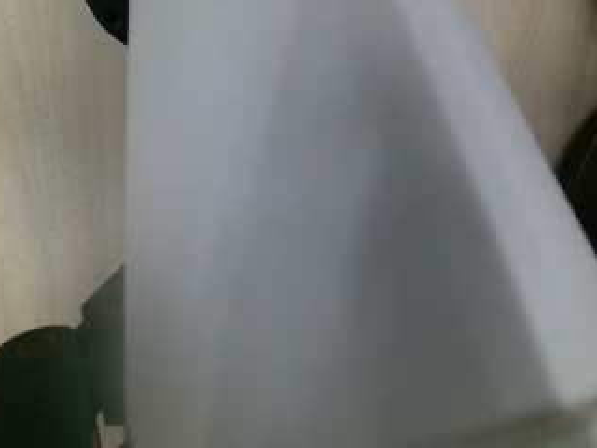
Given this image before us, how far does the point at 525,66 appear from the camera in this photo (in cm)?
15.4

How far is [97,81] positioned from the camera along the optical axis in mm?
144

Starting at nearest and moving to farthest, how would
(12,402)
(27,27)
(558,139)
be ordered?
(12,402) < (27,27) < (558,139)

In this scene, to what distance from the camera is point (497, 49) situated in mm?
153

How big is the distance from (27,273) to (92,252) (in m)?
0.025

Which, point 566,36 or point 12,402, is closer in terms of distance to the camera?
point 12,402

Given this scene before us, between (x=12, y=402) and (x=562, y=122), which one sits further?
(x=562, y=122)

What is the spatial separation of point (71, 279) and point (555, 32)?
208 mm

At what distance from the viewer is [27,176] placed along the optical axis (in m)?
0.148

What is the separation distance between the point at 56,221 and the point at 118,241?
0.075 feet

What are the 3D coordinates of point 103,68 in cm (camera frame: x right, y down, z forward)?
(-6.9, -5.5, 14.4)

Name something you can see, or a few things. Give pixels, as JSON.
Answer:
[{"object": "cup", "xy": [353, 232]}]

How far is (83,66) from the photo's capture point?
0.470 ft

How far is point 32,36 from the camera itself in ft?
0.460

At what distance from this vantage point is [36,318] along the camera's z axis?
0.516 feet

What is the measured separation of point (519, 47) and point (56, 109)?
0.173 metres

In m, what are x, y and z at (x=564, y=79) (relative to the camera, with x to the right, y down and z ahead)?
(0.105, -0.057, 0.156)

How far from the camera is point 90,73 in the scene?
0.144 m
